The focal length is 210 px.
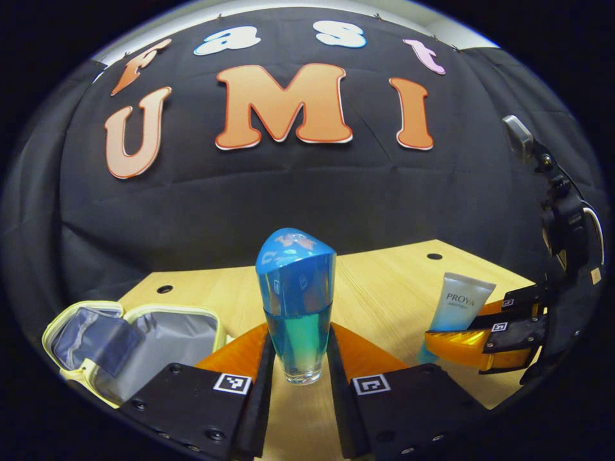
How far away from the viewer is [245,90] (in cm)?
42.2

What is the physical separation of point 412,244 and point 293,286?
28.37 inches

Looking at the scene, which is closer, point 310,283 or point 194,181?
point 310,283

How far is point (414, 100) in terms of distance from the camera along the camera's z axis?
481mm

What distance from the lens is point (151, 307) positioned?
307 millimetres

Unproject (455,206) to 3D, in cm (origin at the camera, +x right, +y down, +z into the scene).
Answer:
(53.3, -10.1, 59.2)

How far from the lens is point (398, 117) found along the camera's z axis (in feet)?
1.69

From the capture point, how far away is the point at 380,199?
2.032ft

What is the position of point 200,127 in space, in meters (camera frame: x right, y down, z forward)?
(-0.295, -0.329, 0.449)

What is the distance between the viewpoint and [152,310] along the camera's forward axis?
0.30 meters

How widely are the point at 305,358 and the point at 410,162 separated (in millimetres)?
686

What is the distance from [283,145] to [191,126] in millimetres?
279

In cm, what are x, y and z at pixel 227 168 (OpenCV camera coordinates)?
(-21.9, -19.5, 51.4)

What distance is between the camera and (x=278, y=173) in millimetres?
545

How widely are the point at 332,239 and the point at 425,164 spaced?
0.44 m

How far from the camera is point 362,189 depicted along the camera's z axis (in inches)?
23.54

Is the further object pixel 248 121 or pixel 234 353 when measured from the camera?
pixel 248 121

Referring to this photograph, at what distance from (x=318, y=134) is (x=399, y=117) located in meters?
0.29

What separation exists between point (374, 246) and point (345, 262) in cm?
14.2

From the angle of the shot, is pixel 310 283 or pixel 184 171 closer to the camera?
pixel 310 283

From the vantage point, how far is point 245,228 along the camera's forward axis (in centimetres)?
59.2
